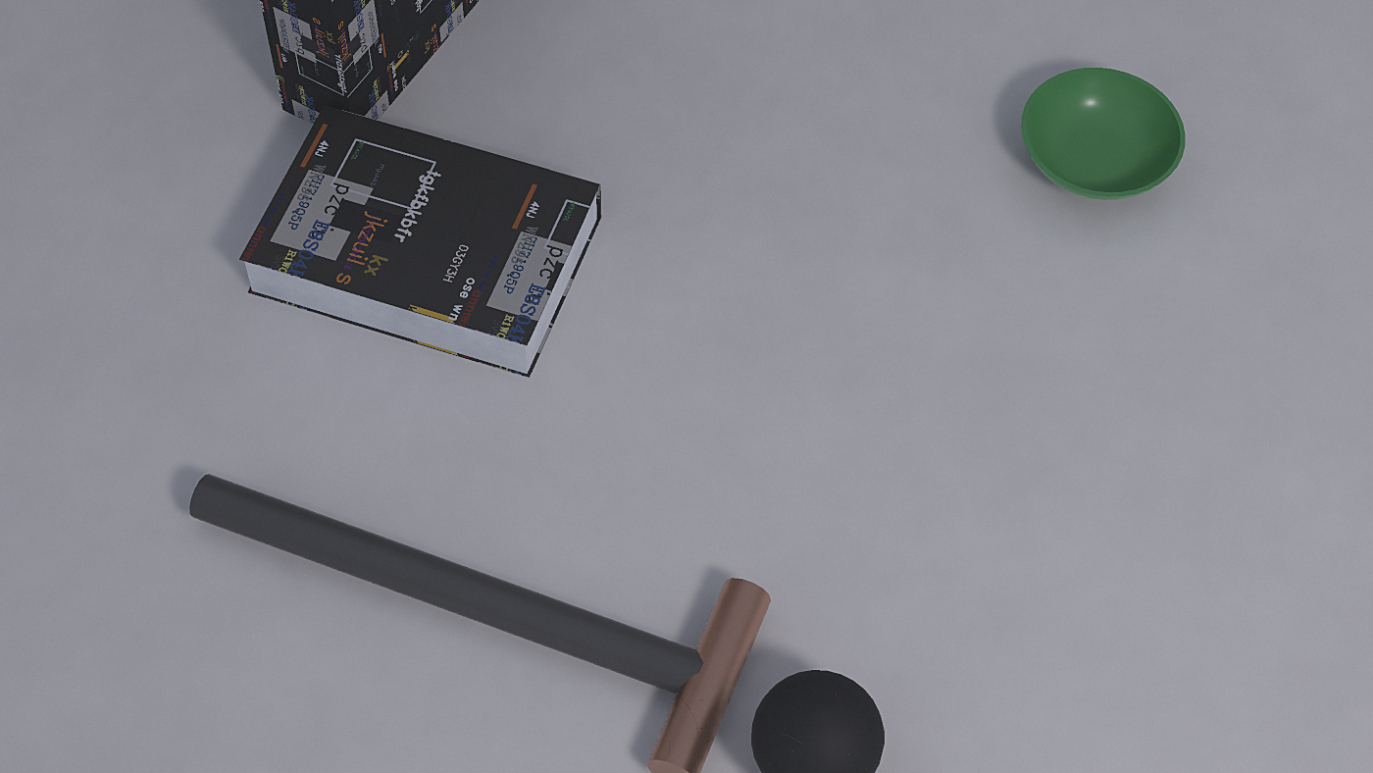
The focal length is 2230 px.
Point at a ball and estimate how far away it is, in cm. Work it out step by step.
Position in the image: (817, 726)
Edge pixels: (753, 721), (882, 721)
Apparent span = 882 - 753 = 129 px
True span ≈ 6.3 cm
Depth = focal length * true span / apparent span = 2230 * 6.3 / 129 = 108.9 cm
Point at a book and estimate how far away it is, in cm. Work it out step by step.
Position in the image: (424, 239)
Edge pixels: (275, 193), (571, 282)
Apparent span = sqrt((571 - 275)^2 + (282 - 193)^2) = 309 px
True span ≈ 17.8 cm
Depth = focal length * true span / apparent span = 2230 * 17.8 / 309 = 128.5 cm
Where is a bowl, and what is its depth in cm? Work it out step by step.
Position in the image: (1102, 133)
Edge pixels: (1022, 133), (1184, 133)
Apparent span = 1184 - 1022 = 162 px
True span ≈ 9.7 cm
Depth = focal length * true span / apparent span = 2230 * 9.7 / 162 = 133.5 cm
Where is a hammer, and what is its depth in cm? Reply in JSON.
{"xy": [522, 611], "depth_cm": 116.1}
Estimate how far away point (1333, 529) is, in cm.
122.5
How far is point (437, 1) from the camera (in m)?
1.362
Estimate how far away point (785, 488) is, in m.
1.232
